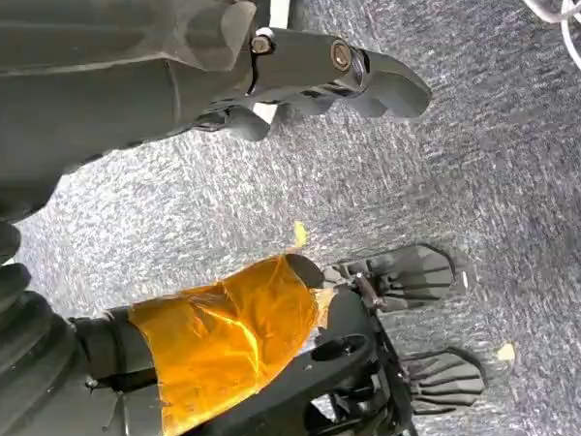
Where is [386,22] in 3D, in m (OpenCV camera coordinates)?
(0.160, -0.324, 0.677)

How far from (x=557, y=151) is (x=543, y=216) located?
0.098 meters

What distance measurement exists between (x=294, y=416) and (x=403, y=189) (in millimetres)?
509

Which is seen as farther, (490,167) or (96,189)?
(96,189)

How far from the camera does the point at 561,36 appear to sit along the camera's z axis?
554 millimetres

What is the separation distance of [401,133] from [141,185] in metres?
0.678

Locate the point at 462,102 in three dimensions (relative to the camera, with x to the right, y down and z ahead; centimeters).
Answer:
(27.2, -18.3, 63.8)

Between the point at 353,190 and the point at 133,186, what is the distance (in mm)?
614

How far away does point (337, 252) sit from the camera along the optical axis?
0.805 m

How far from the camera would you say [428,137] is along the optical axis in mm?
676

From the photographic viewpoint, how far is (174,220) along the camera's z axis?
3.377ft

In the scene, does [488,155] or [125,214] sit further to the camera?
[125,214]

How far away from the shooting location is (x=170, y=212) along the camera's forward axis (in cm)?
103.3

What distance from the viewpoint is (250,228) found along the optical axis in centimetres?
90.9

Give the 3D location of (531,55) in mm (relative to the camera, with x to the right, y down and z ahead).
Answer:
(350, -236, 577)

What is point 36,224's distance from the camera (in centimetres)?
137.2

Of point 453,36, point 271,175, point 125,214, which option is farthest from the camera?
point 125,214

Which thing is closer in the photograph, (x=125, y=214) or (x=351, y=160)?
(x=351, y=160)

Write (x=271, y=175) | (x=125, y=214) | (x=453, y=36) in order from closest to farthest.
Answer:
(x=453, y=36), (x=271, y=175), (x=125, y=214)

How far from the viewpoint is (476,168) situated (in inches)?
25.34

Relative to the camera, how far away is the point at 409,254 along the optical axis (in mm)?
706

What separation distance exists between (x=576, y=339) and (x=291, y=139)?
0.594 meters

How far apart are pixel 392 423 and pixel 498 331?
0.447m
